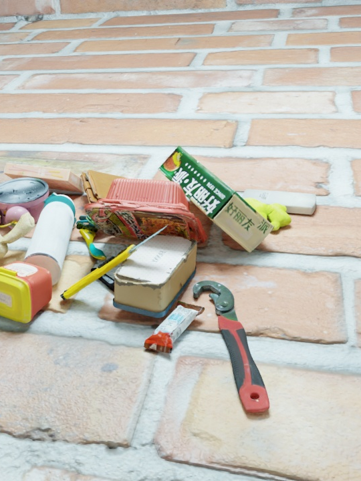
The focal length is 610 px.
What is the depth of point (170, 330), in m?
0.861
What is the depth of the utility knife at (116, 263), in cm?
93.2
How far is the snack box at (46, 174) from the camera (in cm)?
129.8
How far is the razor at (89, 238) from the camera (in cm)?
108.9
